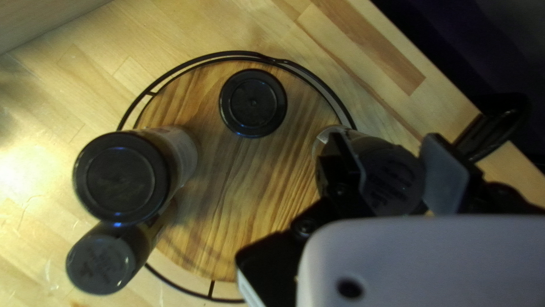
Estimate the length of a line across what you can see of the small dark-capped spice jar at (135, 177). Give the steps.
True span ~ 5.2 cm
Edges: (131, 130), (140, 221)
Span in pixels = sqrt((140 - 131)**2 + (221 - 130)**2) = 91 px
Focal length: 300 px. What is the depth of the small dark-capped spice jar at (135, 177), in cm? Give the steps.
Distance from the camera = focal length * true span / span in pixels = 300 * 5.2 / 91 = 17.1 cm
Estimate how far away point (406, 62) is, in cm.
32.7
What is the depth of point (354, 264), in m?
0.069
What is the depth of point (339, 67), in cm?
32.3
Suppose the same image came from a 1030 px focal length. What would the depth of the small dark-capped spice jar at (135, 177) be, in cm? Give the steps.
Distance from the camera = focal length * true span / span in pixels = 1030 * 5.2 / 91 = 58.9 cm
